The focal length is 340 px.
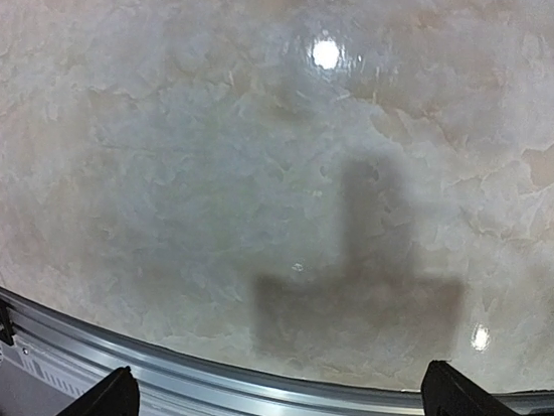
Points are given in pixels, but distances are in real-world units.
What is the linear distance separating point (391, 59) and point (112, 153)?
0.20 m

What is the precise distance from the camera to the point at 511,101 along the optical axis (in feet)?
0.57

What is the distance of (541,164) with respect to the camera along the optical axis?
17.8 centimetres

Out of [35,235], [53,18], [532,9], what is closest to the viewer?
[532,9]

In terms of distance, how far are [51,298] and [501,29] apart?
1.467 feet

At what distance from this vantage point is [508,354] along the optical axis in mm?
214

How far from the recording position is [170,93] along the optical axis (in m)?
0.22

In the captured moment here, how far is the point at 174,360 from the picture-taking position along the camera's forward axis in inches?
10.93

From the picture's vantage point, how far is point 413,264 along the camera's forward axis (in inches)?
8.39

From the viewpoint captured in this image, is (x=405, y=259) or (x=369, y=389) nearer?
(x=405, y=259)

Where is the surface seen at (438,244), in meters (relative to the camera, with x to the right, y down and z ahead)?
(0.106, 0.023, 0.207)

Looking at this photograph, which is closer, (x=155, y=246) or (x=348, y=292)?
(x=348, y=292)

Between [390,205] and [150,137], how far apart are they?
168 mm

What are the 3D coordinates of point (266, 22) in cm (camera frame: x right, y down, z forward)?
(-0.6, -11.5, 19.2)

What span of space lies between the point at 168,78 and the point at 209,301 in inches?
6.50

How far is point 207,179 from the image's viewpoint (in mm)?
227

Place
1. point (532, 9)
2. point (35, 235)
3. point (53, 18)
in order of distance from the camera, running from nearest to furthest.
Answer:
point (532, 9) < point (53, 18) < point (35, 235)

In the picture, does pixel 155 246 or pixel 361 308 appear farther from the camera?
pixel 155 246

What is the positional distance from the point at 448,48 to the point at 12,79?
360mm

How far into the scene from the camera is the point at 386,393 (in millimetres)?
245

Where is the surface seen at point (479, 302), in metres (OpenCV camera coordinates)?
(0.145, 0.067, 0.210)

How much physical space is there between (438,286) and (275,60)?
18.2cm

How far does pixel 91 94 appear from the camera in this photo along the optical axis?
0.749 ft
